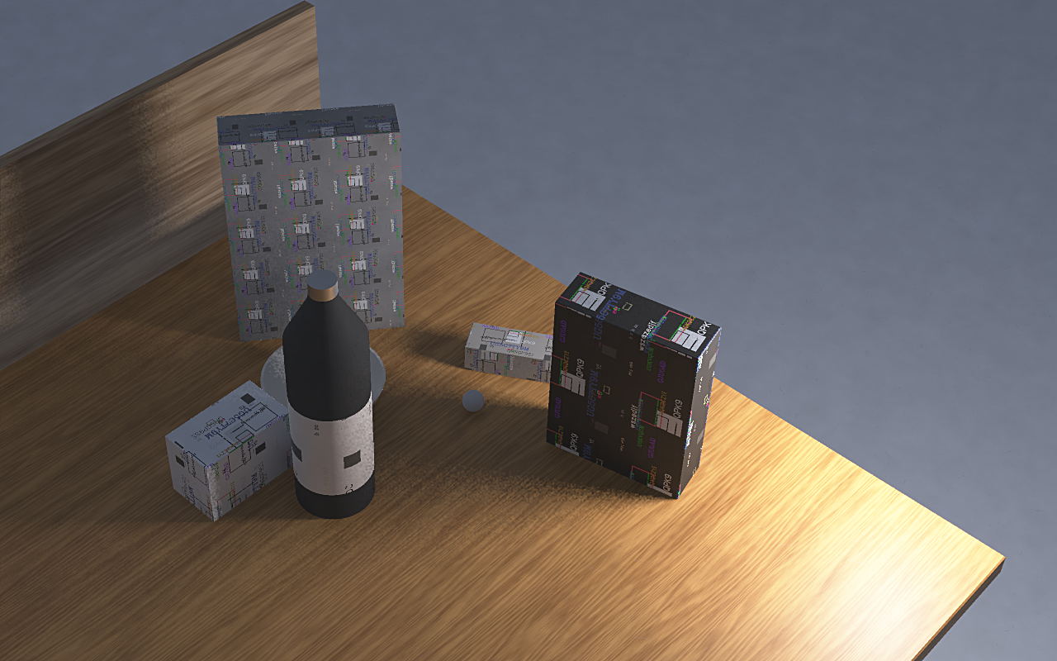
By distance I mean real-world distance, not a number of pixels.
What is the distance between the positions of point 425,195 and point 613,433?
1.561 metres

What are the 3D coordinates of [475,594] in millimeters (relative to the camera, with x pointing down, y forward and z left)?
(278, 1740, 56)

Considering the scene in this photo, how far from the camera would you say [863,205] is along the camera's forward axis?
10.975 feet

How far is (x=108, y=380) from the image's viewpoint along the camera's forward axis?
1948 mm

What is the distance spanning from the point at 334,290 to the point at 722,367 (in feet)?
4.829

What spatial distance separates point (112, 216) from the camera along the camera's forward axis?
6.864 ft

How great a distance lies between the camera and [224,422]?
5.865 feet

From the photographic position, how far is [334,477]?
69.32 inches

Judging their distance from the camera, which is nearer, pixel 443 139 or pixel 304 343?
pixel 304 343

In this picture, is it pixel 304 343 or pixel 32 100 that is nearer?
pixel 304 343

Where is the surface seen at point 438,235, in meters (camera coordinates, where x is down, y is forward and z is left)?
(-0.125, 2.164, 0.117)

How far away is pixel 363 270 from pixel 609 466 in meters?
0.375

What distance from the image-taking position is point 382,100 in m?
3.546

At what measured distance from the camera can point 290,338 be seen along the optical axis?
165.8 centimetres

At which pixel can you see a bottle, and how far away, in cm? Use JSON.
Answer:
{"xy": [329, 402], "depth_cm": 168.2}

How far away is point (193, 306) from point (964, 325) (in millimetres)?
1616

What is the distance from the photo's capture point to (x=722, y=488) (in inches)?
73.24
